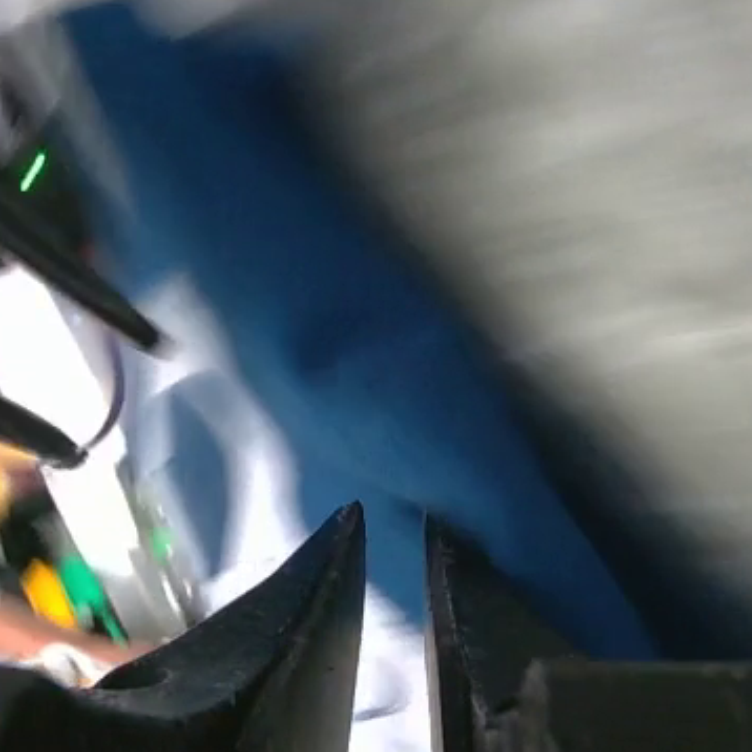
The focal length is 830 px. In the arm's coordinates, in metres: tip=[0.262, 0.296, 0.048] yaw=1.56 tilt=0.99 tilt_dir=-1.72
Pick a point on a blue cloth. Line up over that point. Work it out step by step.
Blue cloth: at (379, 389)
Spot straight below the gripper: (395, 523)
Gap right in the image ~ -0.015 m
Gap up in the image ~ 0.018 m
Image right, in the arm's axes = (cos(yaw), sin(yaw)) = (cos(1.56), sin(1.56)) = (0.011, 1.000)
Image up, in the arm's axes = (-sin(yaw), cos(yaw)) = (-1.000, 0.011)
Move = gap right * image right + gap up * image up = -0.015 * (0.011, 1.000) + 0.018 * (-1.000, 0.011) = (-0.018, -0.015) m
Goal = tip + move = (0.262, 0.296) + (-0.018, -0.015) = (0.244, 0.281) m
Distance to move = sqrt((-0.018)**2 + (-0.015)**2) = 0.023 m
Lined up before the move (within 0.02 m)? 0.023 >= 0.02, so no
